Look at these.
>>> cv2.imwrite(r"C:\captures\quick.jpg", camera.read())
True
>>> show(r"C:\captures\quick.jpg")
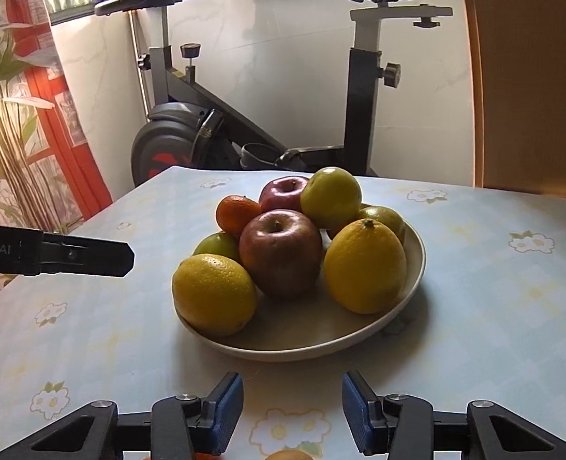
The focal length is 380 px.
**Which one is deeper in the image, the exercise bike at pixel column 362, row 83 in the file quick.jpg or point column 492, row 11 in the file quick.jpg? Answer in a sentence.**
Out of point column 492, row 11 in the file quick.jpg and the exercise bike at pixel column 362, row 83 in the file quick.jpg, the one further from the camera is the exercise bike at pixel column 362, row 83 in the file quick.jpg.

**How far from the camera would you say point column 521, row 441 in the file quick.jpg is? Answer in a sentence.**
In camera coordinates, point column 521, row 441 in the file quick.jpg has a depth of 63 millimetres.

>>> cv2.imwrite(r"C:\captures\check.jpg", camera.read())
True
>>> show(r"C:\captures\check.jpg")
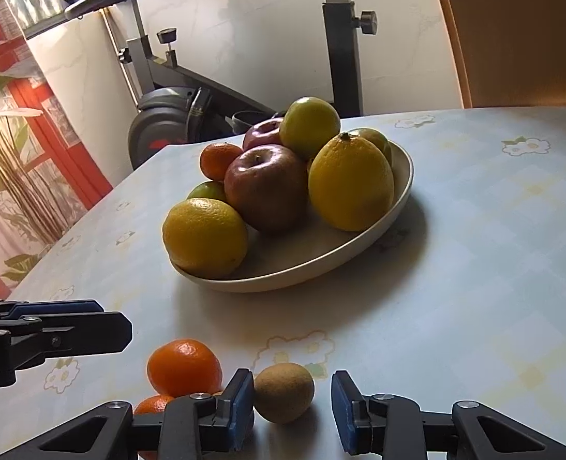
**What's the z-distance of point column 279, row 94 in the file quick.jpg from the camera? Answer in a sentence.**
Measured from the camera, point column 279, row 94 in the file quick.jpg is 1192 millimetres away.

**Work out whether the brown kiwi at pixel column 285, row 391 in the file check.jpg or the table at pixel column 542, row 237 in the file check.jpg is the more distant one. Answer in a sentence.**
Checking the brown kiwi at pixel column 285, row 391 in the file check.jpg against the table at pixel column 542, row 237 in the file check.jpg, the farther from the camera turns out to be the table.

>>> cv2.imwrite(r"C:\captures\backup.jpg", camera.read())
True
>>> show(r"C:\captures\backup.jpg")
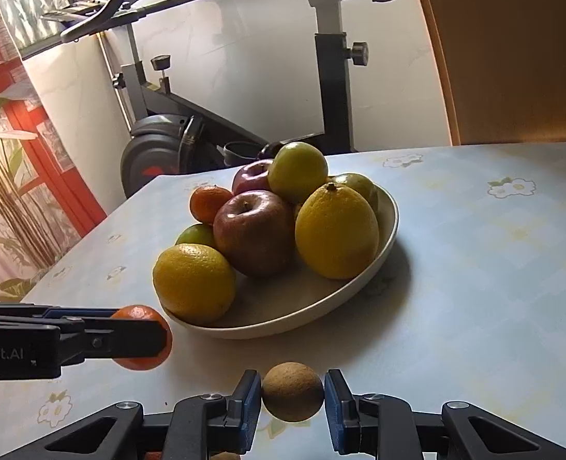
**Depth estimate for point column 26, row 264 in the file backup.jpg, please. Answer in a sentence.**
In camera coordinates, point column 26, row 264 in the file backup.jpg has a depth of 766 millimetres.

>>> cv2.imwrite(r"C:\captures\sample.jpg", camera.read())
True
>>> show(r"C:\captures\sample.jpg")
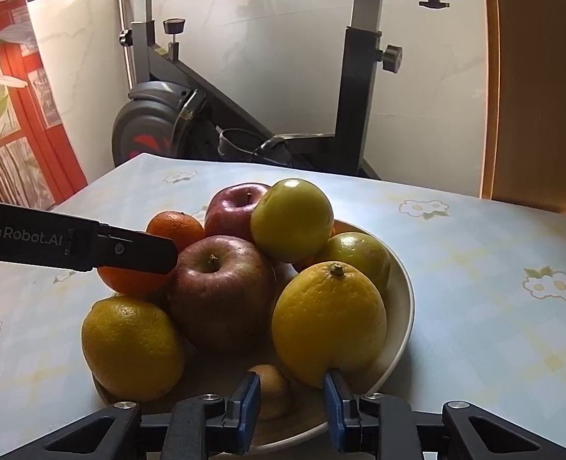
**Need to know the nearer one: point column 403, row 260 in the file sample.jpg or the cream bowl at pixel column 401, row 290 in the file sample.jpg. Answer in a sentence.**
Between point column 403, row 260 in the file sample.jpg and the cream bowl at pixel column 401, row 290 in the file sample.jpg, the lens is nearest to the cream bowl at pixel column 401, row 290 in the file sample.jpg.

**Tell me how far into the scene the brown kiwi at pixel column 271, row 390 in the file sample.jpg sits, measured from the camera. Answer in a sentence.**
The distance between the camera and the brown kiwi at pixel column 271, row 390 in the file sample.jpg comes out to 154 millimetres.

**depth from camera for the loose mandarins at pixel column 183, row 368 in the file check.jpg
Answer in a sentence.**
From the lens, the loose mandarins at pixel column 183, row 368 in the file check.jpg is about 180 millimetres away.

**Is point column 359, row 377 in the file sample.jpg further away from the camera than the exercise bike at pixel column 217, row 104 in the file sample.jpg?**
nope

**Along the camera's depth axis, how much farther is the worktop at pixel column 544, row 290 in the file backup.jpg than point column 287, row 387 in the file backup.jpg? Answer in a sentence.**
Relative to point column 287, row 387 in the file backup.jpg, the worktop at pixel column 544, row 290 in the file backup.jpg is further back by 64 millimetres.

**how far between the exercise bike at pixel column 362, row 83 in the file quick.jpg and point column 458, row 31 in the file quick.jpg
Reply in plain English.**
Straight-line distance, the exercise bike at pixel column 362, row 83 in the file quick.jpg to point column 458, row 31 in the file quick.jpg: 361 millimetres.

